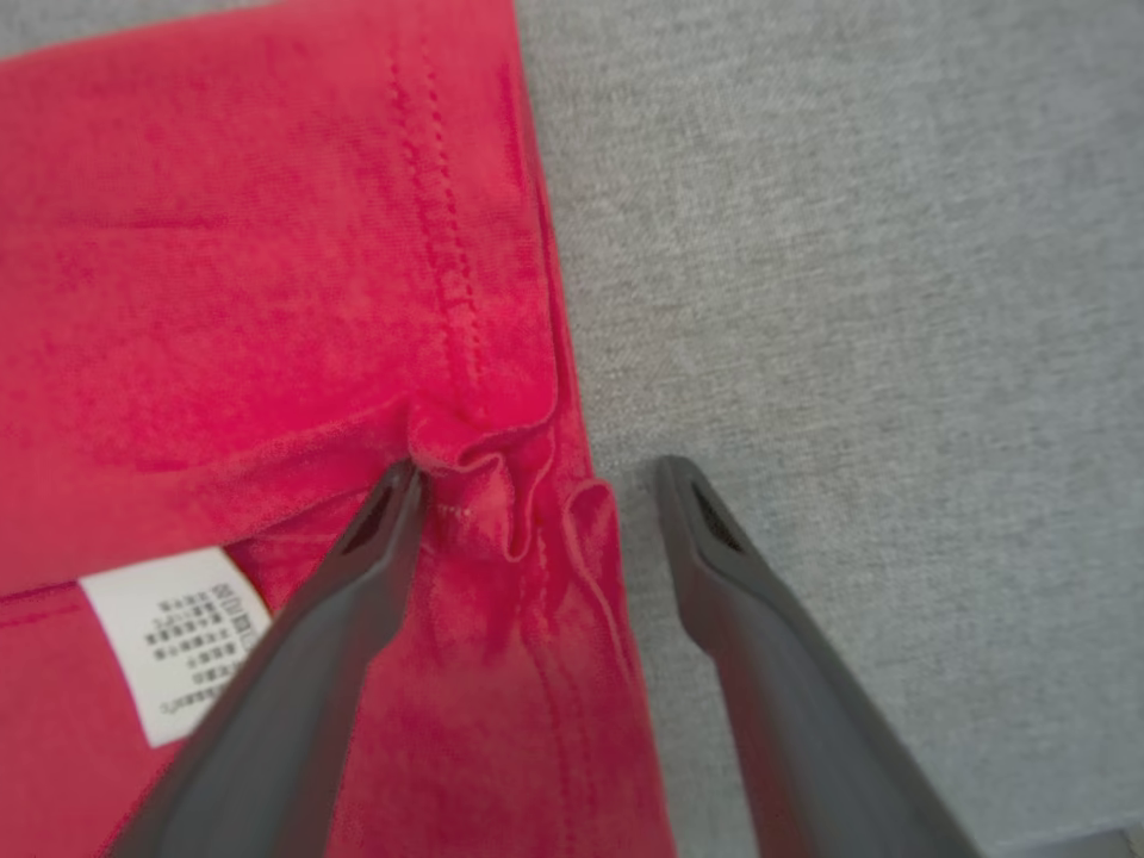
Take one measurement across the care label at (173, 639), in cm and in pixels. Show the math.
Real size ≈ 2.4 cm
Edge pixels: (119, 663), (261, 602)
Size in pixels = √((261 - 119)² + (663 - 602)²) = 155 px
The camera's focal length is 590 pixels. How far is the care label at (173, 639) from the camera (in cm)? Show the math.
Depth = focal length · real size / size in pixels = 590 · 2.4 / 155 = 9.1 cm
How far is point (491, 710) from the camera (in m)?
0.10
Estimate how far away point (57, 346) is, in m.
0.09
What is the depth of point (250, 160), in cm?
8.9
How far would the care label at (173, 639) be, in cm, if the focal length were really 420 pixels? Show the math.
Depth = focal length · real size / size in pixels = 420 · 2.4 / 155 = 6.5 cm
